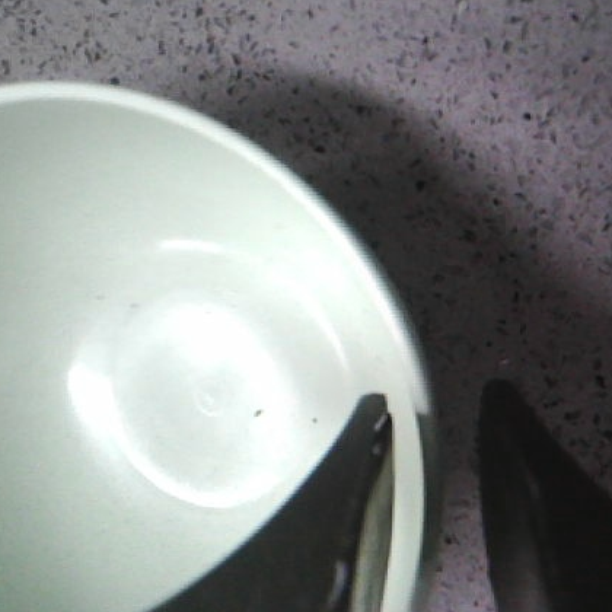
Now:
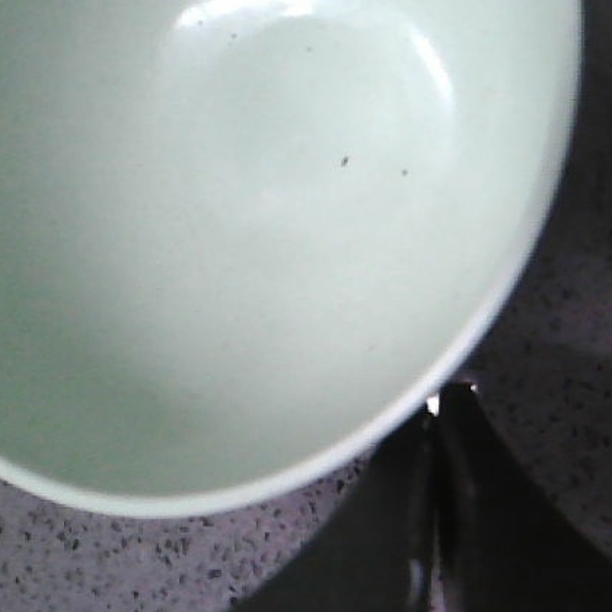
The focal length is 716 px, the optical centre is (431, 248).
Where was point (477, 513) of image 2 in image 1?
on the gripper
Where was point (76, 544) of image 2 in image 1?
out of view
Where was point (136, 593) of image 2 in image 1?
out of view
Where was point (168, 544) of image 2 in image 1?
out of view
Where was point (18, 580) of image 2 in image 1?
out of view
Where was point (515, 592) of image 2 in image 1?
on the gripper
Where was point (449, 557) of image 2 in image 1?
on the gripper
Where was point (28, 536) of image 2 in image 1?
out of view
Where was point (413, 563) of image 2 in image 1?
on the gripper
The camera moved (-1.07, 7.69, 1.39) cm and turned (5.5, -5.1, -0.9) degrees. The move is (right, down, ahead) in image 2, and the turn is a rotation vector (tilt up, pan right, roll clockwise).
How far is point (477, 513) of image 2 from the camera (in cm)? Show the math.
Same point in image 1: it moves with the camera, so can't triangulate
Depth ≈ 7.7 cm
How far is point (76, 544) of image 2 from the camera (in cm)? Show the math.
Same point in image 1: out of view, so can't triangulate
Depth ≈ 17.2 cm
